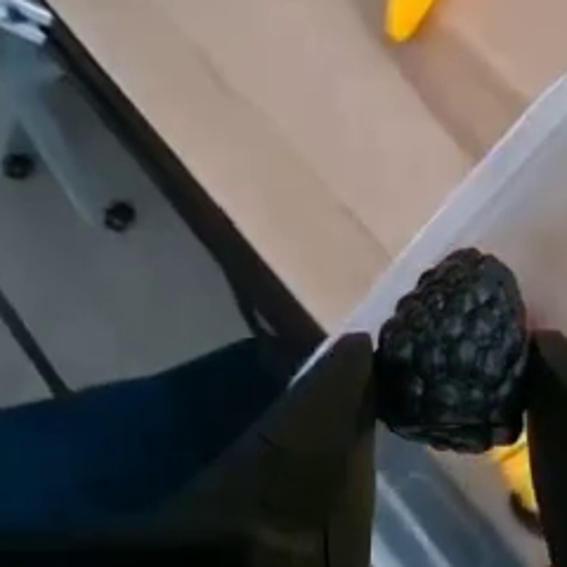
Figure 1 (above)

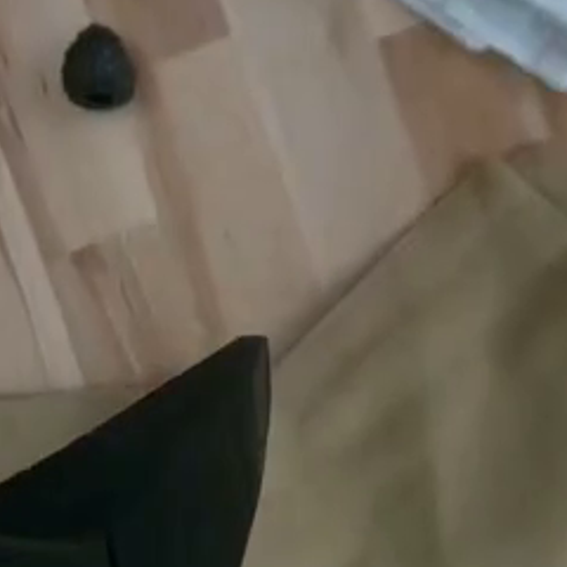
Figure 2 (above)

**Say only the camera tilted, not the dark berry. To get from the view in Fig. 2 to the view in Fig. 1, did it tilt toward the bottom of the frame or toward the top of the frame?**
toward the top of the frame

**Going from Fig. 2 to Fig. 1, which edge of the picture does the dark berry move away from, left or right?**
left

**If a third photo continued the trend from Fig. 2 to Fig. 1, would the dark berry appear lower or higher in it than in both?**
lower

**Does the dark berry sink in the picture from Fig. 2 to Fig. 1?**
yes

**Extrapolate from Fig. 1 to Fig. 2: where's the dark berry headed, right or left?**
left

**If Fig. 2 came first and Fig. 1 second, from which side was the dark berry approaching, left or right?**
left

